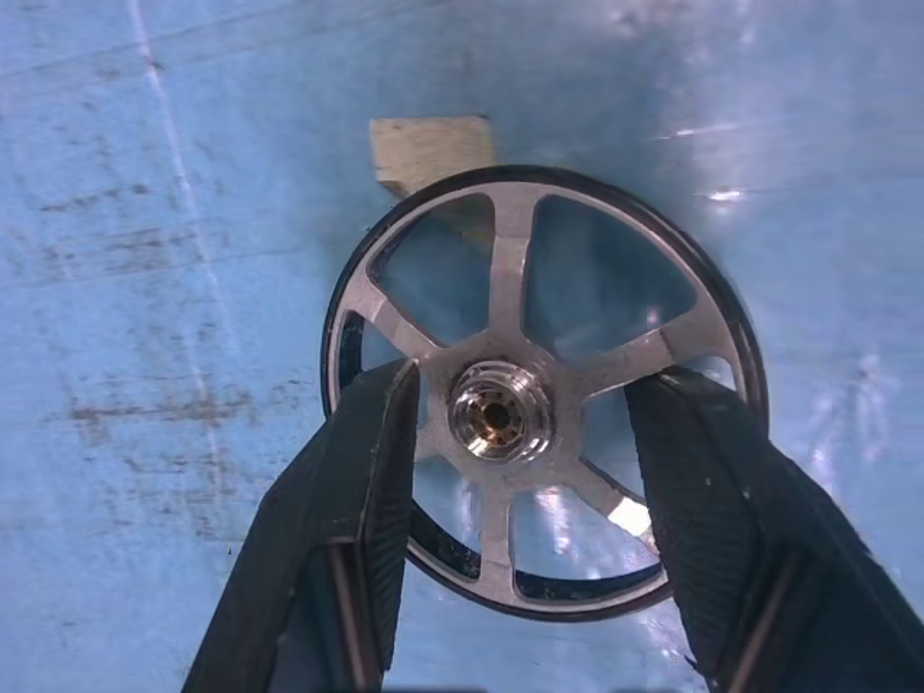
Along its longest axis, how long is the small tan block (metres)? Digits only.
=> 0.025
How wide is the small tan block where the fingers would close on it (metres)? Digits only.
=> 0.012
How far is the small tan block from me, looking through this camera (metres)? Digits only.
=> 0.113
